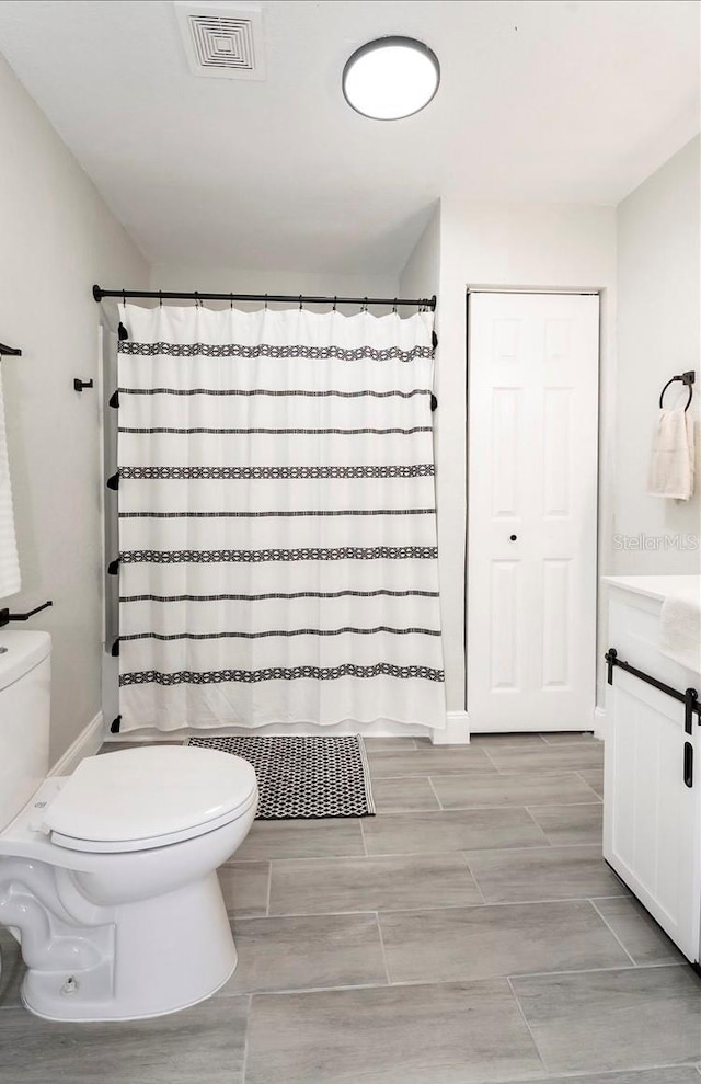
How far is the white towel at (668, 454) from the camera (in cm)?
228.3
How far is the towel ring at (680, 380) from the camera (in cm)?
231.1
